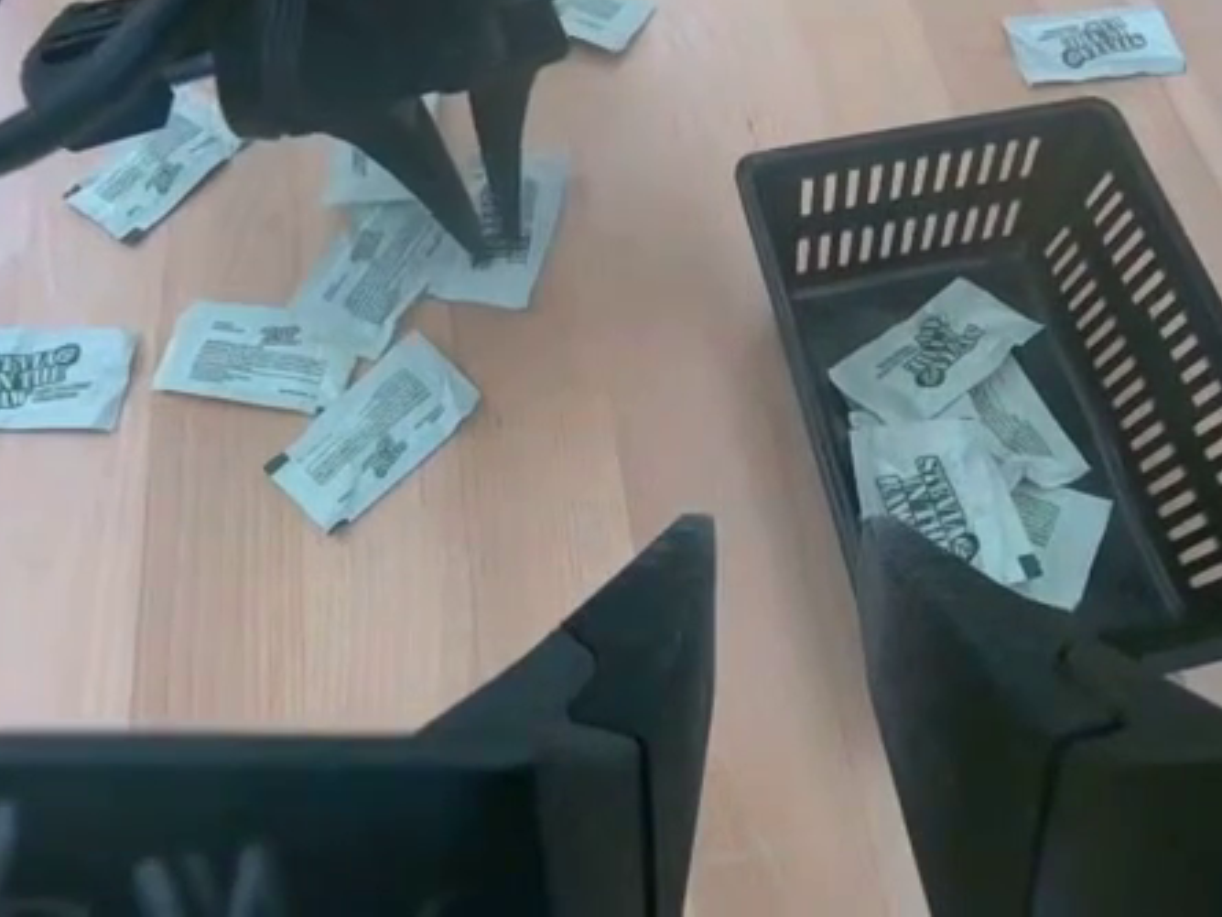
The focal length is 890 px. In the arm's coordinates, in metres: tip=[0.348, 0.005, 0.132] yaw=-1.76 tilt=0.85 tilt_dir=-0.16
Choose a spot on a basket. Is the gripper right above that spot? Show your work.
Basket: at (1011, 201)
Going straight down, the gripper lands at: (754, 749)
Gap right in the picture: about 0.084 m
Gap up in the picture: about 0.161 m
Picture right, in the arm's axes = (cos(yaw), sin(yaw)) = (cos(-1.76), sin(-1.76)) = (-0.188, -0.982)
Picture up, in the arm's axes = (-sin(yaw), cos(yaw)) = (0.982, -0.188)
Move = gap right * picture right + gap up * picture up = 0.084 * (-0.188, -0.982) + 0.161 * (0.982, -0.188) = (0.142, -0.113) m
Target = tip + move = (0.348, 0.005) + (0.142, -0.113) = (0.490, -0.108) m
Length of the move = sqrt(0.142^2 + (-0.113)^2) = 0.181 m
Lined up (within 0.02 m)? 0.181 >= 0.02, so no
